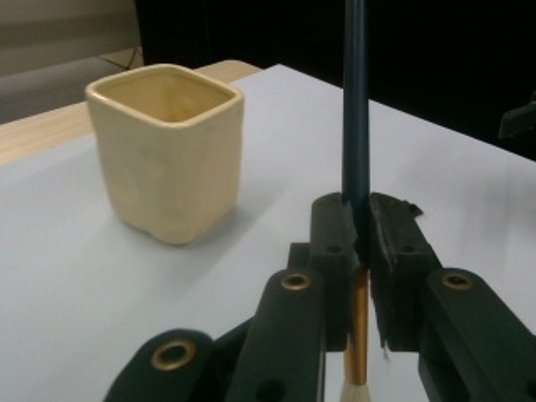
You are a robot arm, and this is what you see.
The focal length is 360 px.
Width-wise, the cream square cup comes in at 0.100 meters.
From the viewpoint of this photo, the cream square cup is 0.300 meters away.
